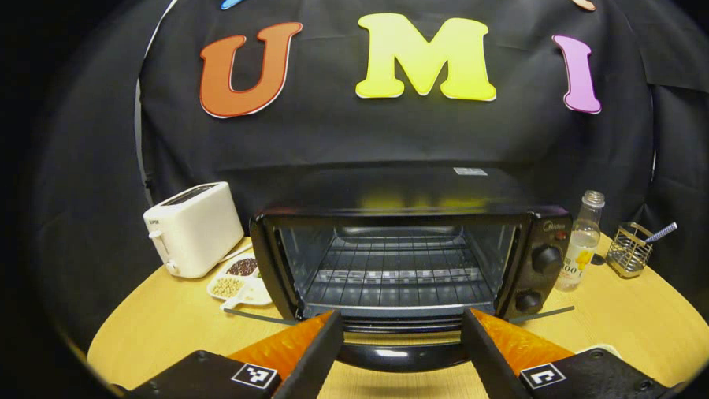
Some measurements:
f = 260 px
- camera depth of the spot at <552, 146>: 459 mm.
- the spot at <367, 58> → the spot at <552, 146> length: 499 mm.
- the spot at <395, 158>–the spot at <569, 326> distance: 475 mm.
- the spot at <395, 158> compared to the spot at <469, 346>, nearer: The spot at <469, 346>.
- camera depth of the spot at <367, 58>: 484 mm.
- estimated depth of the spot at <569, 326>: 198 mm.
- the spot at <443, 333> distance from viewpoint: 248 mm.
